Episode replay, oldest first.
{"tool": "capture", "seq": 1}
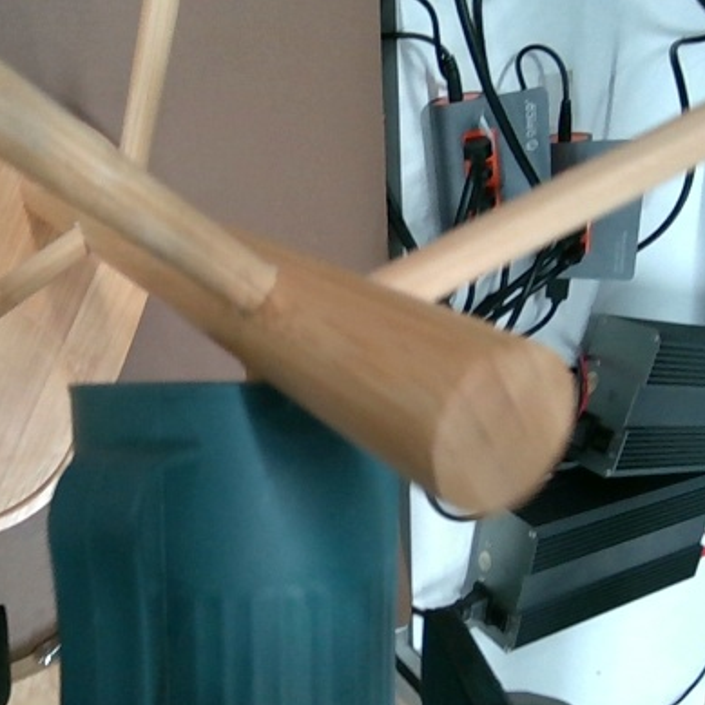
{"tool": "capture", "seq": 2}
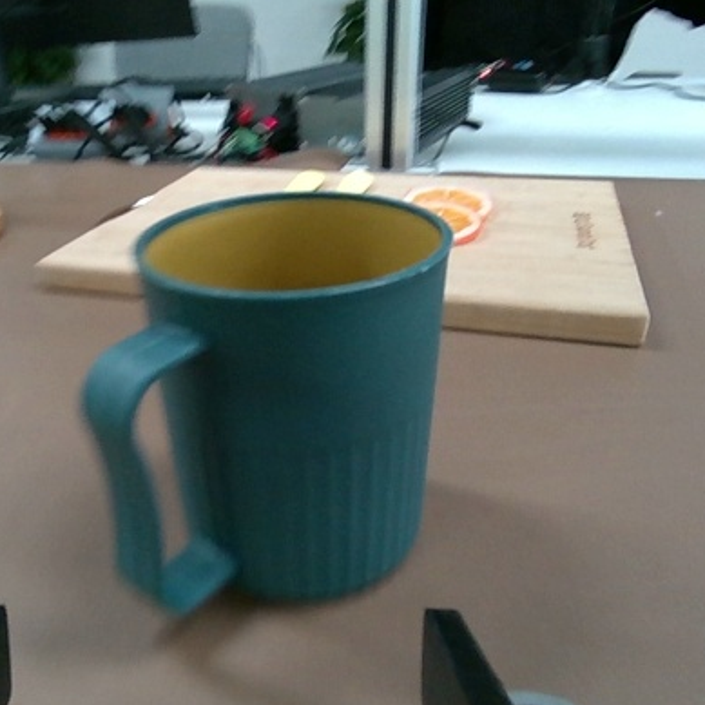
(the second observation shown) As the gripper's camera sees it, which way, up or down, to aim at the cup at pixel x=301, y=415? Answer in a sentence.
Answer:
The gripper should go up.
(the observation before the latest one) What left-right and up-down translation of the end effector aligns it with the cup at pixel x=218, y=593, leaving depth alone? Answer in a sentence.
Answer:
Jog 3 millimetres to the right and 28 millimetres up.
